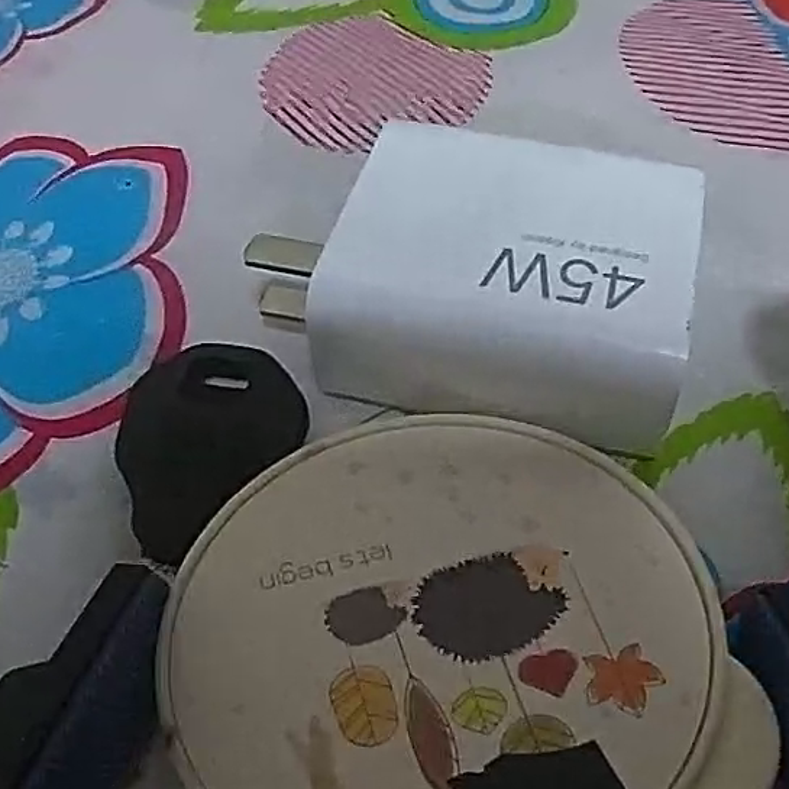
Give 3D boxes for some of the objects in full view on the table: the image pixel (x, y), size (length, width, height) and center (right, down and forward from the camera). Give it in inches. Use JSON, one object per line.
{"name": "white power adapter", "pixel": [553, 287], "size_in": [3.0, 1.7, 1.0], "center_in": [0.3, -0.7, 5.6]}

